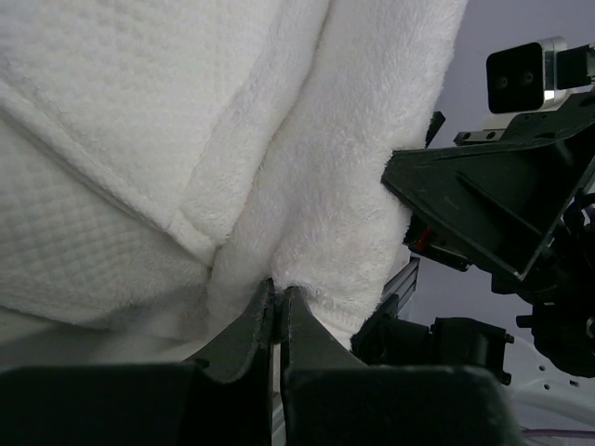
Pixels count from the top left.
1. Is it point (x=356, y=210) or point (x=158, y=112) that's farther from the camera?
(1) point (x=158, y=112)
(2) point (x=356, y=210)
2
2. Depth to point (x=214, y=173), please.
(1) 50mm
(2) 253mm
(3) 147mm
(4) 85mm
3
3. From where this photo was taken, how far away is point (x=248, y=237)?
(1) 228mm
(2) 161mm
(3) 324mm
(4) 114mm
2
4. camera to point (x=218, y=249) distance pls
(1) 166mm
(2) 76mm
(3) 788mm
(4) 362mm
1
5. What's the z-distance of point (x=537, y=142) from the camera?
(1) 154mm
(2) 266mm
1
